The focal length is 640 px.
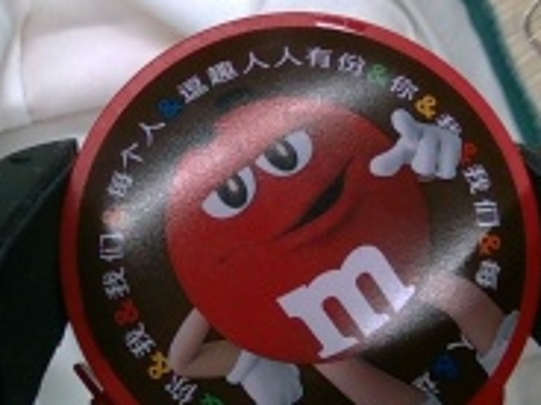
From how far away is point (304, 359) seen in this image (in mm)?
86

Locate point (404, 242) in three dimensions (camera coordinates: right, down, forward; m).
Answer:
(0.018, 0.005, 0.088)

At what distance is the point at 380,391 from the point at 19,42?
223mm

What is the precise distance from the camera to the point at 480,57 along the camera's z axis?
201mm

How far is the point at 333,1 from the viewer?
0.785 feet

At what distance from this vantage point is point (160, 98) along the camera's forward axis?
0.294 ft

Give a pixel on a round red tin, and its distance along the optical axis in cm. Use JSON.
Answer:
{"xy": [298, 245], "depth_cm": 8.8}

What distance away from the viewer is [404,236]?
3.48 inches

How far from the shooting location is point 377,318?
0.087 meters

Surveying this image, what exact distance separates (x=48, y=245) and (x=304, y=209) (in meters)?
0.035

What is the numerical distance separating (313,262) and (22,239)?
1.49 inches

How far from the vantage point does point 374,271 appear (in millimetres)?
88

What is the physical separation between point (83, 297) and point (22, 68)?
0.191 m

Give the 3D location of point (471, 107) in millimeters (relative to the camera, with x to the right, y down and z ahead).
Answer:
(28, -14, 91)

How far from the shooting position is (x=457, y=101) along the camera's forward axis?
3.57 inches
